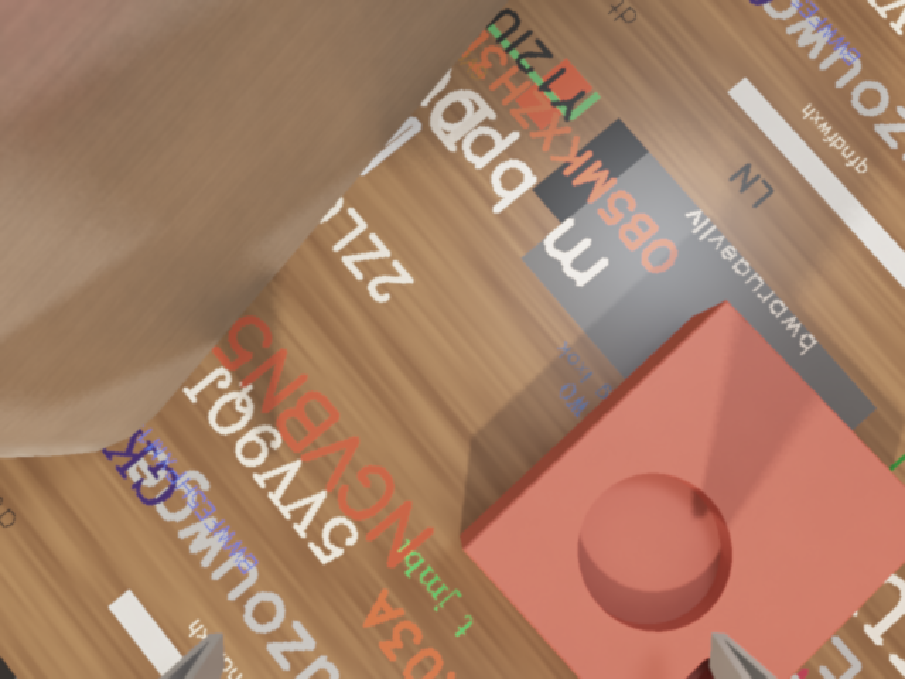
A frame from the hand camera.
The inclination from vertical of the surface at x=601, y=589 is 90 degrees.
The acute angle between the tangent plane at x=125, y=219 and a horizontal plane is 90 degrees.
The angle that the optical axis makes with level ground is 83 degrees.
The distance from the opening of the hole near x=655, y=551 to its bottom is 0.8 cm.
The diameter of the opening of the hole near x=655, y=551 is 3.5 cm.
